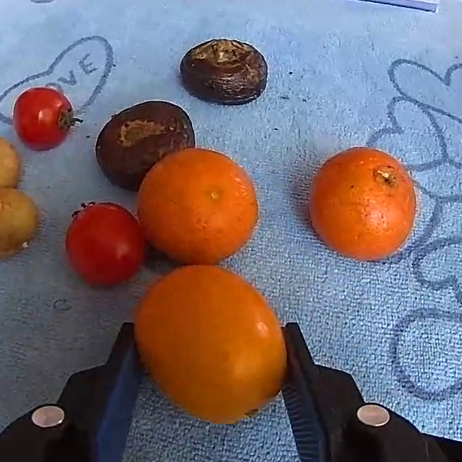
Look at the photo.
Operator: Estimate the distance from the camera to the orange at <209, 339>. Measure in cm. Answer in JSON.
Robot: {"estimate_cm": 10.0}
Operator: What width must the gripper clear to close on the orange at <209, 339>? Measure in cm. Answer in JSON.
Robot: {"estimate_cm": 3.5}
